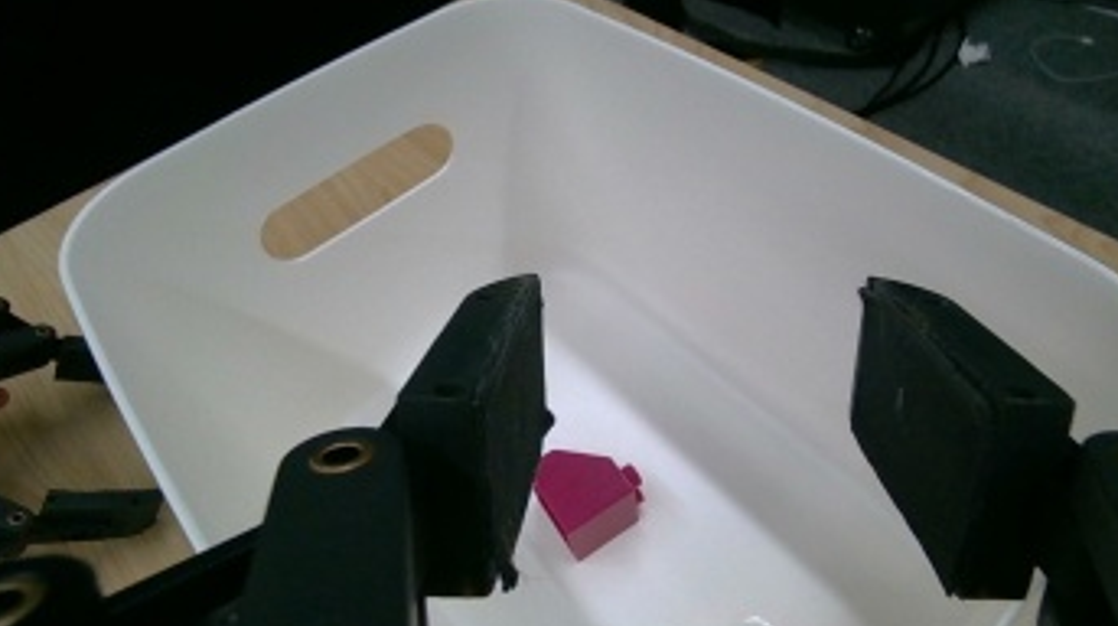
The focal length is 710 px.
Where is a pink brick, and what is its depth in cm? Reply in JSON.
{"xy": [591, 500], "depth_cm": 25.7}
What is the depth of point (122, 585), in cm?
29.2
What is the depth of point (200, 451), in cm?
18.2
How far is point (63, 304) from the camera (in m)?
0.389
